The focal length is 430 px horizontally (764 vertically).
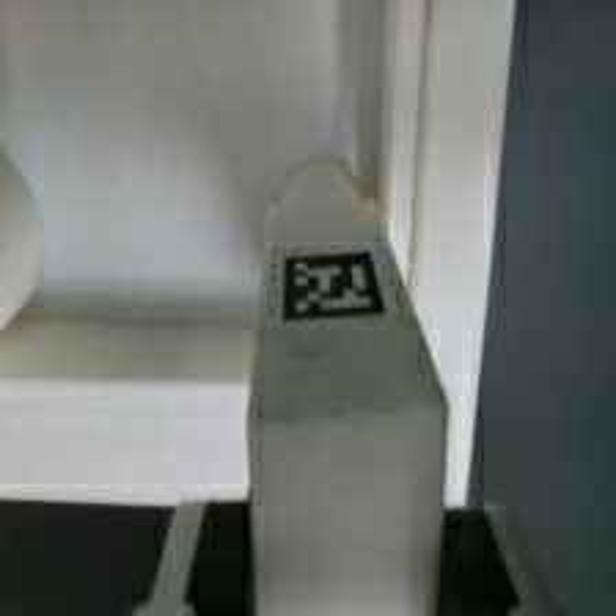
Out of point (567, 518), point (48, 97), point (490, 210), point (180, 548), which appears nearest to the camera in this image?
point (180, 548)

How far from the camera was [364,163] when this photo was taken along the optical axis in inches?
5.76

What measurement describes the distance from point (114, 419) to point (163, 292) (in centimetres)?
3.0

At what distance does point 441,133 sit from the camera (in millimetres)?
118

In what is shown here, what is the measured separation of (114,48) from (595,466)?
19.9 centimetres

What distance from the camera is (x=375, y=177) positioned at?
147mm

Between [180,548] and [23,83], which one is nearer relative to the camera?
[180,548]

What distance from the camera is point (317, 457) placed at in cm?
6.4

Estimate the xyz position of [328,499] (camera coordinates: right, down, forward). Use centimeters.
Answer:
(0.2, 1.7, 6.6)

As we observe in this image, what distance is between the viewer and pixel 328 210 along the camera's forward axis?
0.108m

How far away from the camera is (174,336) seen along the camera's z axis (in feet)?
0.505

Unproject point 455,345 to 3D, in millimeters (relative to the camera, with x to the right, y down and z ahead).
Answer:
(43, 7, 132)

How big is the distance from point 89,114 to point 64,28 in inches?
0.62

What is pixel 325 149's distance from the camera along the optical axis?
0.146 metres

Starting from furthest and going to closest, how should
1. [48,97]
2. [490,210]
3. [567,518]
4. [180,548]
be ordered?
[567,518]
[48,97]
[490,210]
[180,548]

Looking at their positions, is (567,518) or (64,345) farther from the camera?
(567,518)

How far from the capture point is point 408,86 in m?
0.115

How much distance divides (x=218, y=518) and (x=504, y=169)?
0.388 feet

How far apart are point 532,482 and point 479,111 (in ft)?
0.336

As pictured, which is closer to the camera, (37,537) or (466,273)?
(466,273)

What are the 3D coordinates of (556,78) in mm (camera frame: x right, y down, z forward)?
(80, -41, 142)

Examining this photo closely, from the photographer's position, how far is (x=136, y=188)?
0.149m
